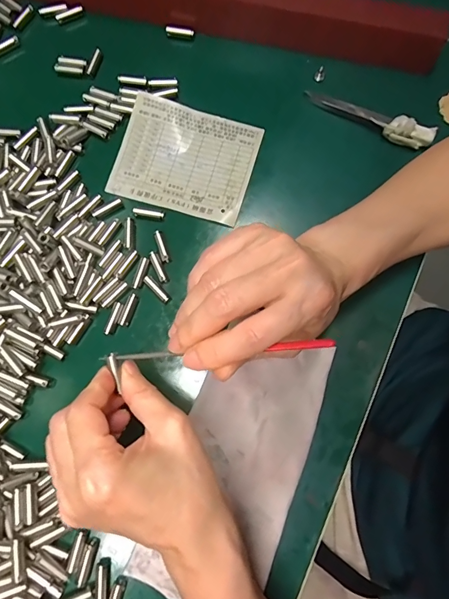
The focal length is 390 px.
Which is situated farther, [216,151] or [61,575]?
[216,151]

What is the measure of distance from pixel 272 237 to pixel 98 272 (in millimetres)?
152

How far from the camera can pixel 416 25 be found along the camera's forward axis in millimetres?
292

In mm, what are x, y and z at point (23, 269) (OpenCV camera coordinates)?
(-145, -21, 283)

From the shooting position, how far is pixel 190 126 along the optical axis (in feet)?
1.061

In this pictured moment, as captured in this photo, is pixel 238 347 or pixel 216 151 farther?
pixel 216 151

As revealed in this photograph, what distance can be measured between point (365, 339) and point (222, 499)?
5.98 inches

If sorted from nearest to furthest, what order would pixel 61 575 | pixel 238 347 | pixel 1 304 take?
pixel 238 347 < pixel 61 575 < pixel 1 304

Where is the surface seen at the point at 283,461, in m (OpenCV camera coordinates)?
(0.040, 0.110, 0.267)

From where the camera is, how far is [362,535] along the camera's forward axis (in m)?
0.417

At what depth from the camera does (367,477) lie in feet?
1.321

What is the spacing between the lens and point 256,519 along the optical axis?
0.262 m

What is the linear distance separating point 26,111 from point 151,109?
10.5cm

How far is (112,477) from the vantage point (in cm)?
18.0

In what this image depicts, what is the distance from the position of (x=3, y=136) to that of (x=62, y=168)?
0.058 meters

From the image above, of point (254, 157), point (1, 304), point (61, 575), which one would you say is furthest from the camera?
point (254, 157)

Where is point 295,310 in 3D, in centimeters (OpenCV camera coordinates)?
(3.4, 0.5, 18.7)

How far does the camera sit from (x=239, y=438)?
0.897ft

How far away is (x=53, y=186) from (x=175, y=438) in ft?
0.729

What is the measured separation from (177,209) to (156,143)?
60 mm

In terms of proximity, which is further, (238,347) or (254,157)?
(254,157)

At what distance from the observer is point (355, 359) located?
28.5 cm

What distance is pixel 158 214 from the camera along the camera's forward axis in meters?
0.307
